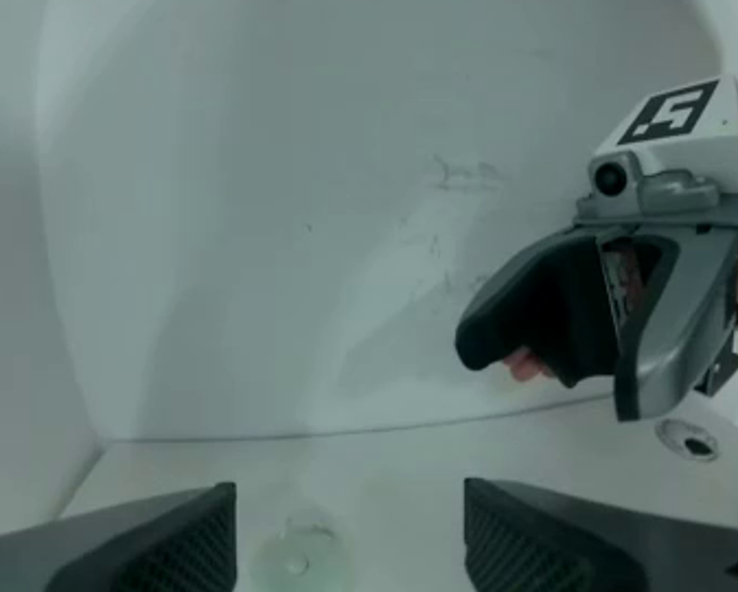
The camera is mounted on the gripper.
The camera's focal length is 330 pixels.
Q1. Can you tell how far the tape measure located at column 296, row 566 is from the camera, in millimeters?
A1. approx. 159 millimeters

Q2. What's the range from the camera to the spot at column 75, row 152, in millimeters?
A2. approx. 168 millimeters

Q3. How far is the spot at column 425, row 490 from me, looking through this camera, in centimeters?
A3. approx. 22.4 centimeters

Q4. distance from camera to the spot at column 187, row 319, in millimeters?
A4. approx. 209 millimeters

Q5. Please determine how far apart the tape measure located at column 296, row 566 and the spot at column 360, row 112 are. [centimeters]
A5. approx. 29.1 centimeters

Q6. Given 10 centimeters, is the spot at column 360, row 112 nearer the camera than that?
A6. no

